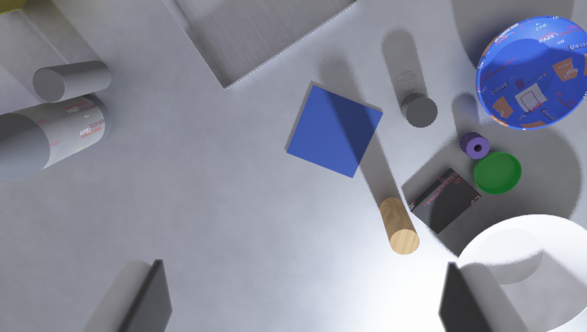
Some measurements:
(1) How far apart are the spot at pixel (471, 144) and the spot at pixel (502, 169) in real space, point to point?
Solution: 6.1 cm
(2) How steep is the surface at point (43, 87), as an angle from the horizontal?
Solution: 0°
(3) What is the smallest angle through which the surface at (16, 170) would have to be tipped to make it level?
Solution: 66°
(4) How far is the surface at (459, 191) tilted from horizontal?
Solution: 0°
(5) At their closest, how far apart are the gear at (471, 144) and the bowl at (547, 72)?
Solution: 2.2 cm
